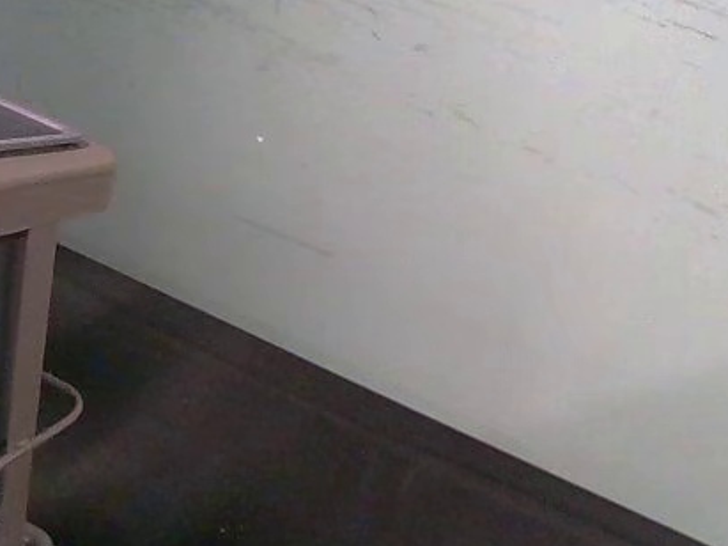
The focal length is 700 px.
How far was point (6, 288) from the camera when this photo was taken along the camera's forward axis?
0.177 metres

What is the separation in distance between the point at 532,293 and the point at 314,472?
39.4cm

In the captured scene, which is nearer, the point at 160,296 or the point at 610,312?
the point at 160,296

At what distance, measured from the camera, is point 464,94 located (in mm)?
649

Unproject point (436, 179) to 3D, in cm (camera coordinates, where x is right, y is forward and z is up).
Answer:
(7.0, 68.0, 8.8)

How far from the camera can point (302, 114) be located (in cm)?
70.4

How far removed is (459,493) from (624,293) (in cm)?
36.1

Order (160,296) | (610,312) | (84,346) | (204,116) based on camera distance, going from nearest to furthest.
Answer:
(84,346) < (160,296) < (610,312) < (204,116)

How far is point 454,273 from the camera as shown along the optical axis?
0.700 metres

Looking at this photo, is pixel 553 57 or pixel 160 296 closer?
pixel 160 296

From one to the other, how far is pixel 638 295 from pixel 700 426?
0.147m

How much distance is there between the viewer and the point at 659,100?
1.963 ft

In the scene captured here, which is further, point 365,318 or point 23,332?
point 365,318

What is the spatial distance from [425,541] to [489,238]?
0.402 metres

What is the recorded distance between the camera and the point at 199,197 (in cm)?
76.7

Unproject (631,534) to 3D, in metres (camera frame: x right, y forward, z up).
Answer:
(0.149, 0.376, -0.146)

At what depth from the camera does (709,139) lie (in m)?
0.594

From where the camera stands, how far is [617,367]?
673 millimetres

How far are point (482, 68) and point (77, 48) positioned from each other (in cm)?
43.4

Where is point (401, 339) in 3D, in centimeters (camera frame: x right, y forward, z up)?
(4.0, 73.8, -7.1)

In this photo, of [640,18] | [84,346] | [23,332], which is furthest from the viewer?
[640,18]

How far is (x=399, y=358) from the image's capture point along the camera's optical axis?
0.745 metres

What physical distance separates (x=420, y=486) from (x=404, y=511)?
0.024 m
